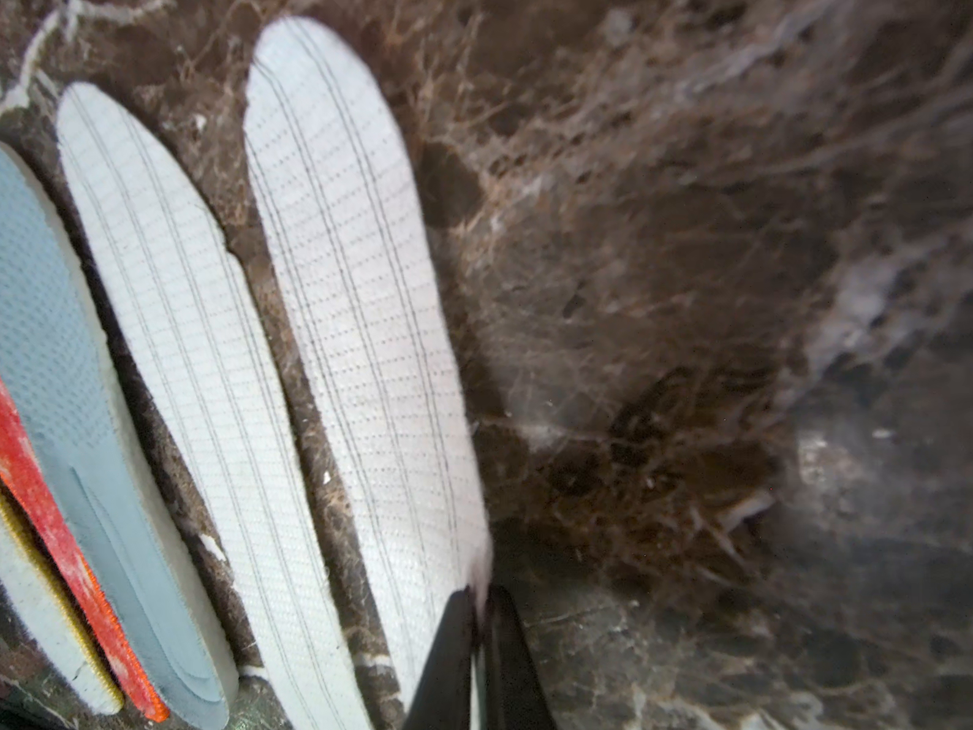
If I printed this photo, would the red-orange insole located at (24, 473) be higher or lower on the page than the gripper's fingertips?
Higher.
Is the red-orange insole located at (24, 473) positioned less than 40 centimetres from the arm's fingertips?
Yes.
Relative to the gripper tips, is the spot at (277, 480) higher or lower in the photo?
Higher.
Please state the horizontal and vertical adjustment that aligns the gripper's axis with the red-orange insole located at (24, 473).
23.7 centimetres to the left; 5.2 centimetres down.
